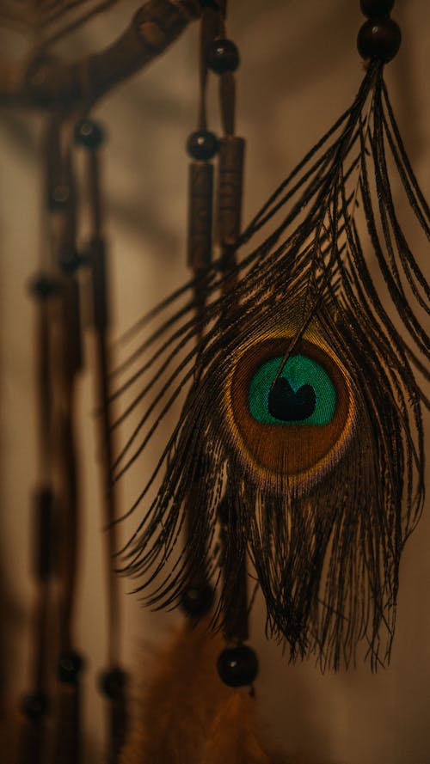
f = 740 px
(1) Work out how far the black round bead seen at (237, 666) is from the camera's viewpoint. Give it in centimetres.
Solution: 20.4 cm
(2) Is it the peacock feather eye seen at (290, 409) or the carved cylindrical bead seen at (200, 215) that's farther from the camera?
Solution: the carved cylindrical bead
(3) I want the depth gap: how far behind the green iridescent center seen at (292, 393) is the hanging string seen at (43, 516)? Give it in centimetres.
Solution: 7.8 cm
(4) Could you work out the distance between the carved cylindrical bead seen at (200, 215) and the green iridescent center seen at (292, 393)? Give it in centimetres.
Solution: 6.4 cm
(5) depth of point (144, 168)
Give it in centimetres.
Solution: 25.0 cm
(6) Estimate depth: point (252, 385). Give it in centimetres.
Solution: 18.6 cm
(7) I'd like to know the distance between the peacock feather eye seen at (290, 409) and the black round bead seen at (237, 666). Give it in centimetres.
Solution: 7.6 cm
